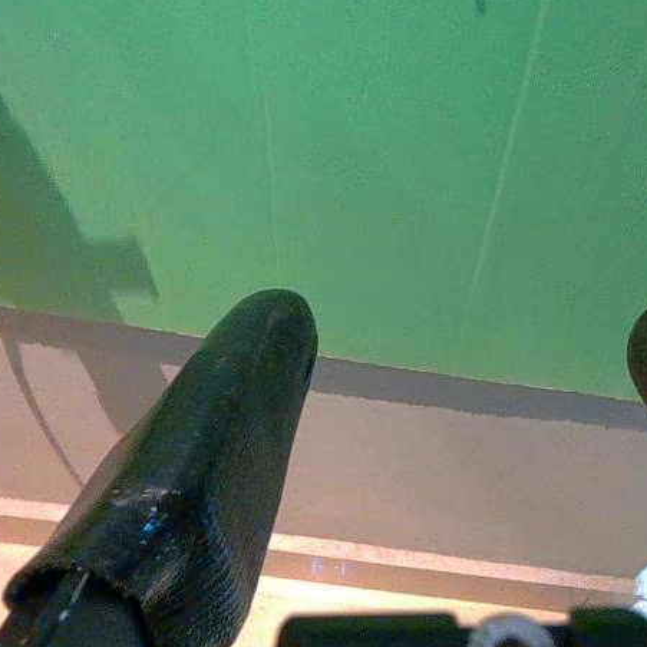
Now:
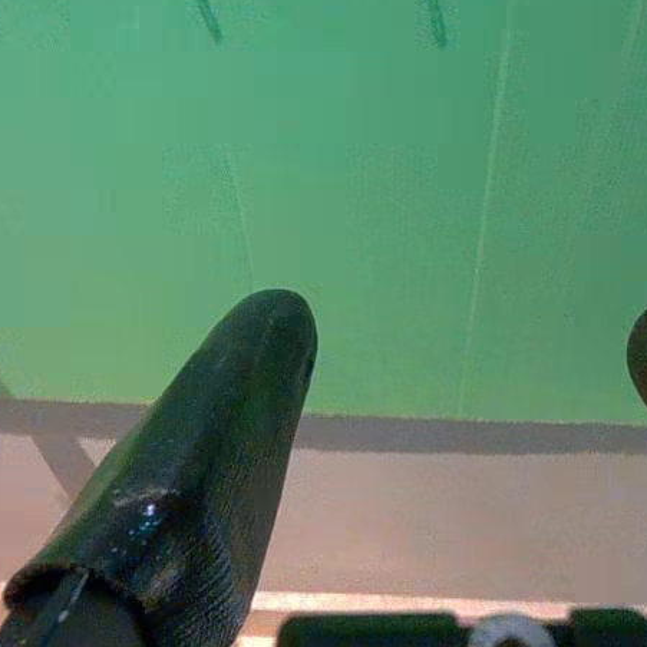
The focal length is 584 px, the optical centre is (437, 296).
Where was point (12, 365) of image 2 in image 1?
[36, 284]
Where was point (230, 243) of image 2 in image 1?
[255, 188]
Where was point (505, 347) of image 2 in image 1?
[505, 312]
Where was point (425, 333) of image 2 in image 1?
[430, 291]
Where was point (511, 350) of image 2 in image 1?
[510, 316]
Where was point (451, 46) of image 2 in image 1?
[484, 21]
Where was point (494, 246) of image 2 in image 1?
[504, 215]
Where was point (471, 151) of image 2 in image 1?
[492, 123]
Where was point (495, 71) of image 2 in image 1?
[524, 48]
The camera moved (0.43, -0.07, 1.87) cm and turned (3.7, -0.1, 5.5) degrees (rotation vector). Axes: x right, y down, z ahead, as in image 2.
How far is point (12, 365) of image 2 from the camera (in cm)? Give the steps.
Match in image 1: (36, 284)
Lens distortion: small
Without the rotation = (36, 284) rotated by (-3.7, 0.1, -5.5) degrees = (39, 360)
Shift in x = 39 - 12 = 27 px
Pixels from centre = 39 - 437 = -398 px
Depth = (focal length × move right - pixels from centre × move ahead) / shift = (584 × 0.43 - (-398) × 1.87) / 27 = (251.12 - (-744.26)) / 27 = 995.38 / 27 = 36.9 cm
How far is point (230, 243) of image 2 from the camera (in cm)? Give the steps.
Match in image 1: (255, 188)
Lens distortion: small
Without the rotation = (255, 188) rotated by (-3.7, 0.1, -5.5) degrees = (250, 244)
Shift in x = 250 - 230 = 20 px
Pixels from centre = 250 - 437 = -187 px
Depth = (focal length × move right - pixels from centre × move ahead) / shift = (584 × 0.43 - (-187) × 1.87) / 20 = (251.12 - (-349.69)) / 20 = 600.81 / 20 = 30.0 cm
